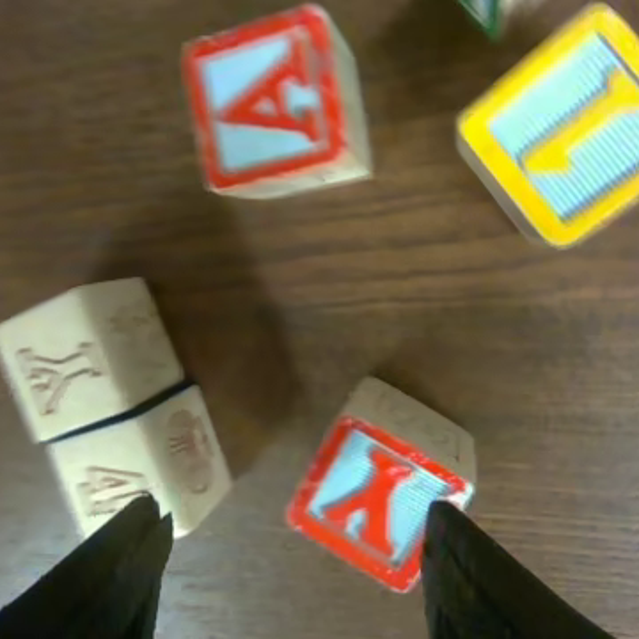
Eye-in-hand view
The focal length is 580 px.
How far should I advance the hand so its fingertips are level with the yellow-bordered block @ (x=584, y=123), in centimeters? 3.1 cm
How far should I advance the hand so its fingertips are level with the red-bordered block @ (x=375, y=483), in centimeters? 2.1 cm
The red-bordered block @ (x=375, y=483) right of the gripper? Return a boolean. true
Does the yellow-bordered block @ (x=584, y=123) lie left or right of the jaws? right
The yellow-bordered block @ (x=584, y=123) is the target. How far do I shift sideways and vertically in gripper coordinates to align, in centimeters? right by 5.0 cm, then up by 6.1 cm
